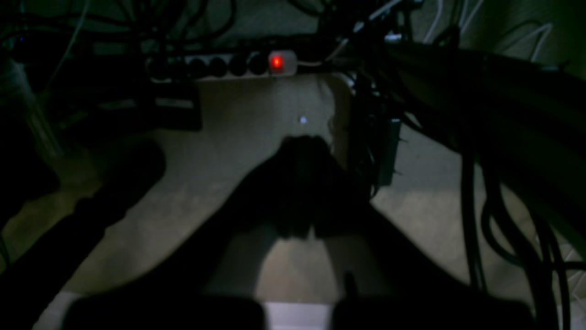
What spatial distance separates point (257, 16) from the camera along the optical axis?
41.5cm

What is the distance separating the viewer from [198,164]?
0.526m

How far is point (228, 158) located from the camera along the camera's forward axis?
1.698 ft

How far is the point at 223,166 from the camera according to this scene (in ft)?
1.724
